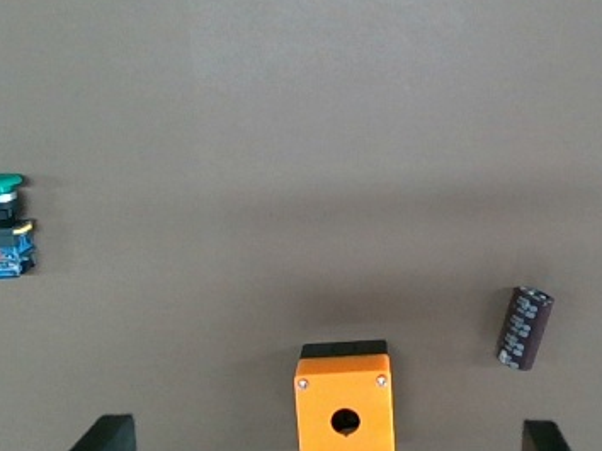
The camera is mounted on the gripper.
**Question:** Would the dark cylinder at (524,327) turn out narrow enough for fingers spreading to 16 mm?
**Answer:** no

**Question:** What horizontal direction, left or right, takes the dark cylinder at (524,327) to the orange box at (344,411) in this picture?
**Answer:** left

**Question:** Does the orange box at (344,411) need to move down or up in the image so that it reaches the dark cylinder at (524,327)?
**Answer:** up

